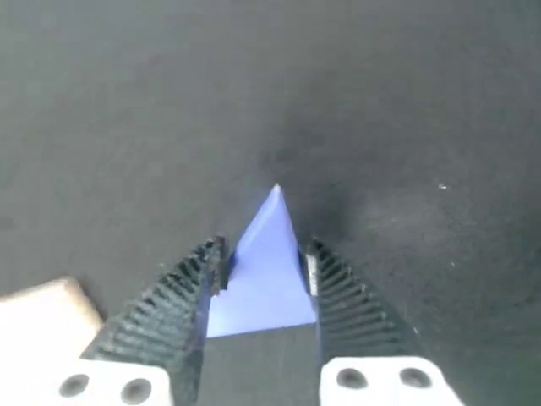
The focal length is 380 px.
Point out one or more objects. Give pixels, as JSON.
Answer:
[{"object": "blue triangle", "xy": [263, 293]}]

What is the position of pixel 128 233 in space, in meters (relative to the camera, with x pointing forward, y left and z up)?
(0.152, 0.060, -0.012)

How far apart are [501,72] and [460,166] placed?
0.033m

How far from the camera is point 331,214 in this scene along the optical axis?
146 millimetres

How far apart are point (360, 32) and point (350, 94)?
1.9 cm

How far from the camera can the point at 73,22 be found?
0.127 m

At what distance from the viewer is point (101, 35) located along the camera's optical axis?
0.127m

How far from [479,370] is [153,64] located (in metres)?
0.183

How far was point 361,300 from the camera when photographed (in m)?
0.100

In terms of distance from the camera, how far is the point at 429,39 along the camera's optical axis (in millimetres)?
122

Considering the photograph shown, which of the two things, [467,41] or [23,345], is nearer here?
[467,41]

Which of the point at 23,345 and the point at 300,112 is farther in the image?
the point at 23,345

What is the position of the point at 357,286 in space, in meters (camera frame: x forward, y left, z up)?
(0.105, -0.021, -0.023)

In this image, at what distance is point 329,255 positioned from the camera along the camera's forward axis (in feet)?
0.390

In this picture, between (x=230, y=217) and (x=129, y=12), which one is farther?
(x=230, y=217)

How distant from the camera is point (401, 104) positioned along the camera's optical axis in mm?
129

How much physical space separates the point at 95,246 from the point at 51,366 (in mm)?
68

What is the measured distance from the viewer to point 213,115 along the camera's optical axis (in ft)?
0.439
